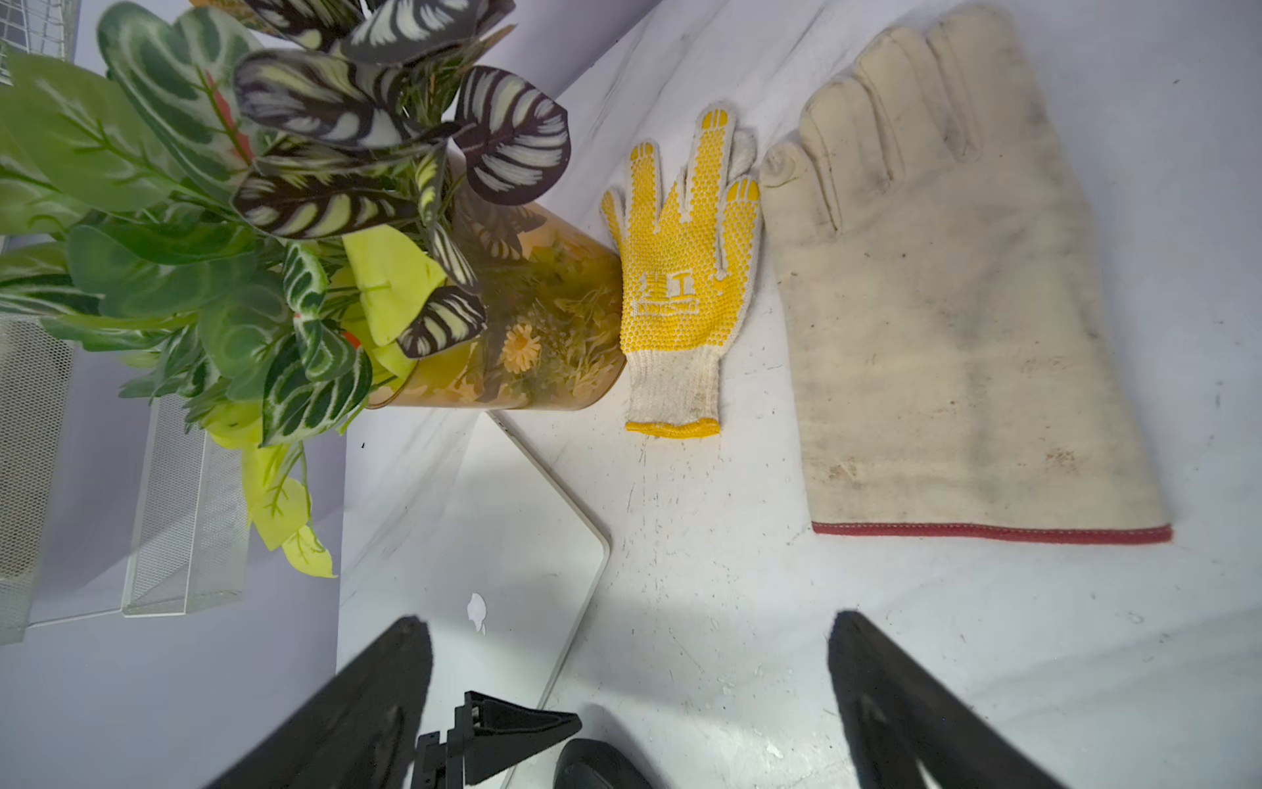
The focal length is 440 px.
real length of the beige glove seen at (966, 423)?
Around 9.5 in, longest side.

